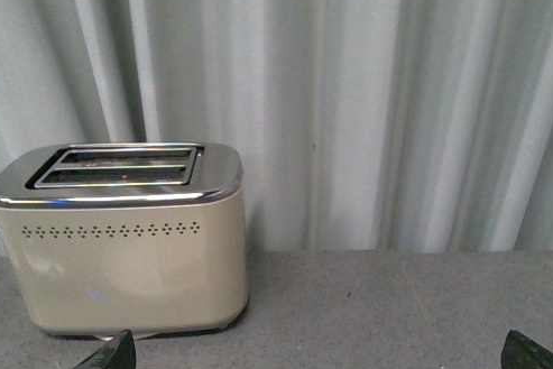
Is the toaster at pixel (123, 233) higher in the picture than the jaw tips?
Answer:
Yes.
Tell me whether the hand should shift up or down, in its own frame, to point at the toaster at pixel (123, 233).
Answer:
Down.
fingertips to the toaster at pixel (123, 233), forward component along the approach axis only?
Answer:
11.8 in.
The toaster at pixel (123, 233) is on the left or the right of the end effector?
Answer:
Left.
